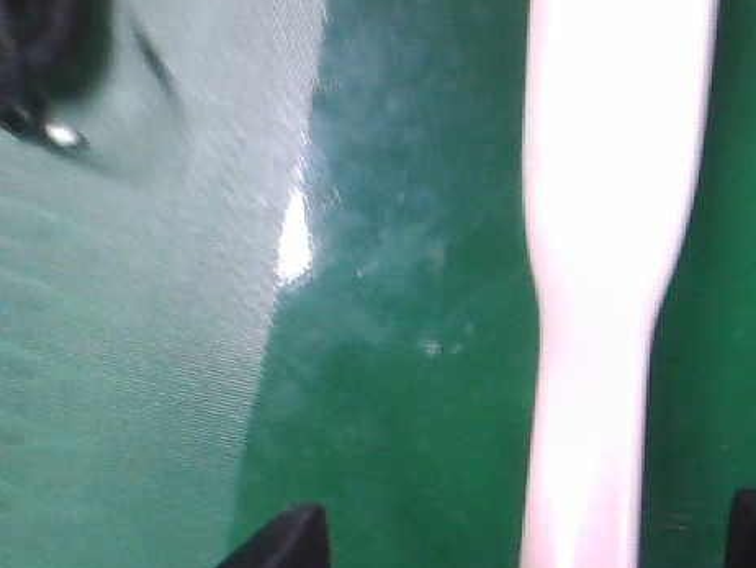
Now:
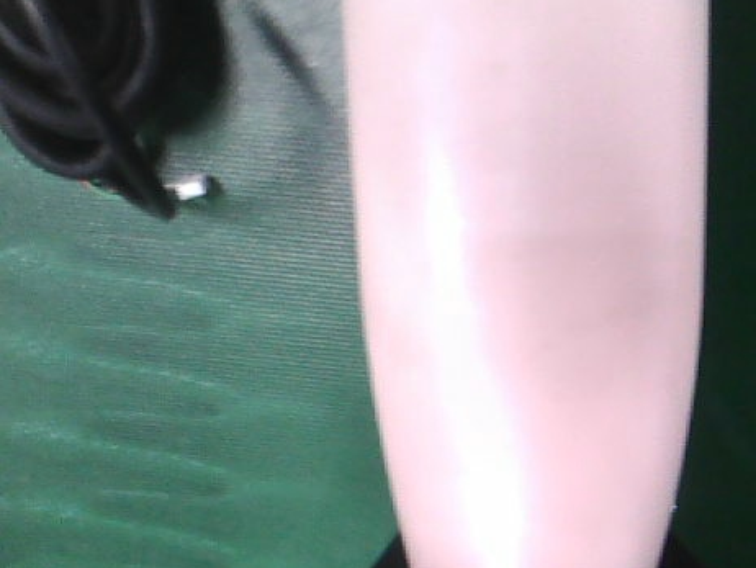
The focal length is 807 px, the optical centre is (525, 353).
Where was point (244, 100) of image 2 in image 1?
[116, 83]
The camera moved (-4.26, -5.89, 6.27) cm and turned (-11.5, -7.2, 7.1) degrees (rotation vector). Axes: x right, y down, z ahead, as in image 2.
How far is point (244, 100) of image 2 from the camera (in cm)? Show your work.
In image 1: (116, 83)
Lens distortion: small
Without the rotation = (116, 83) rotated by (11.5, 7.2, -7.1) degrees = (168, -40)
Disparity in y = -40 - 100 = -140 px
Pixels from centre = -40 - 353 = -393 px
Depth = (focal length * move down - pixels from centre * move ahead) / disparity = (807 * (-5.89) - (-393) * 6.27) / (-140) = (-4753.23 - (-2464.11)) / (-140) = -2289.12 / (-140) = 16.4 cm
